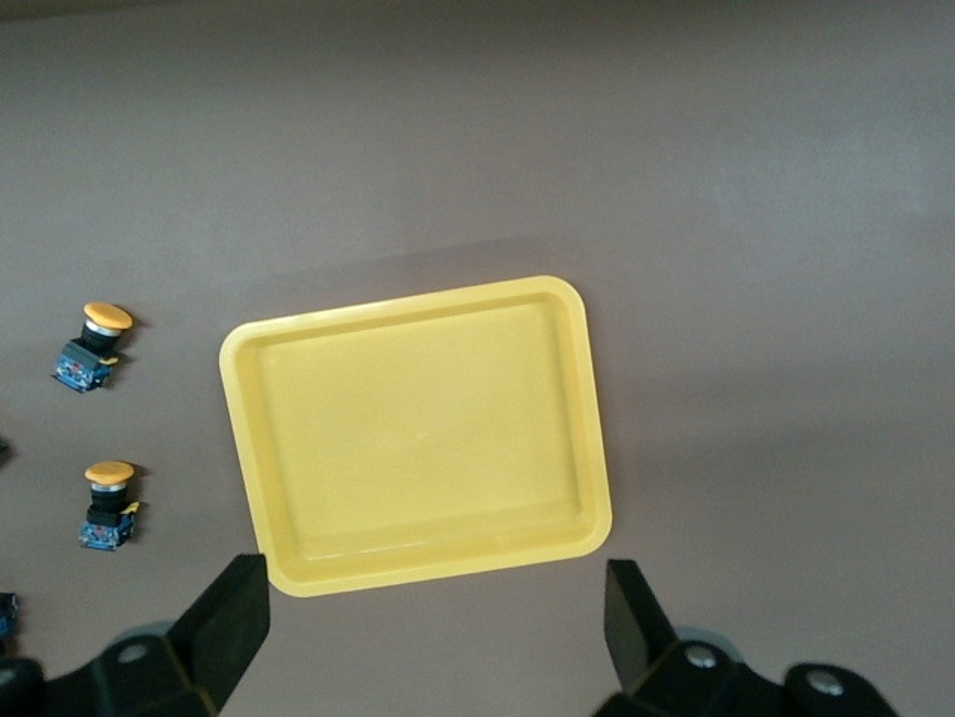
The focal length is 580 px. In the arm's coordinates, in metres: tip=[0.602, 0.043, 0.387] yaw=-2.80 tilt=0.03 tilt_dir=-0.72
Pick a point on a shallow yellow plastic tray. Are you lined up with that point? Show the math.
Shallow yellow plastic tray: pixel (420, 441)
Spot straight below the gripper: (473, 388)
Gap right in the image ~ -0.052 m
Gap up in the image ~ -0.051 m
Image right, in the arm's axes = (cos(yaw), sin(yaw)) = (cos(-2.80), sin(-2.80)) = (-0.942, -0.335)
Image up, in the arm's axes = (-sin(yaw), cos(yaw)) = (0.335, -0.942)
Move = gap right * image right + gap up * image up = -0.052 * (-0.942, -0.335) + (-0.051) * (0.335, -0.942) = (0.032, 0.065) m
Goal = tip + move = (0.602, 0.043) + (0.032, 0.065) = (0.634, 0.108) m
Length of the move = sqrt(0.032**2 + 0.065**2) = 0.072 m
Lined up (within 0.02 m)? 0.072 >= 0.02, so no
